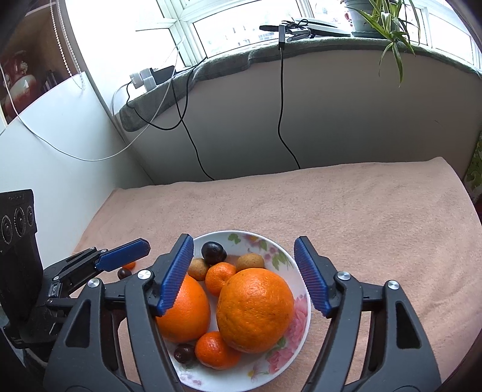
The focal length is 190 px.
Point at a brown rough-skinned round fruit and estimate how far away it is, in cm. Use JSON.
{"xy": [250, 260], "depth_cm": 16.8}
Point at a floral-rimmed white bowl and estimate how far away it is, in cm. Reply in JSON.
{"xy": [243, 242], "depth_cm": 19.9}
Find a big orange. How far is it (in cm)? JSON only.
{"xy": [256, 302], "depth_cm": 10.5}
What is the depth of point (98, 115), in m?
0.410
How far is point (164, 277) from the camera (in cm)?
7.4
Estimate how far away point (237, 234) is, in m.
0.204
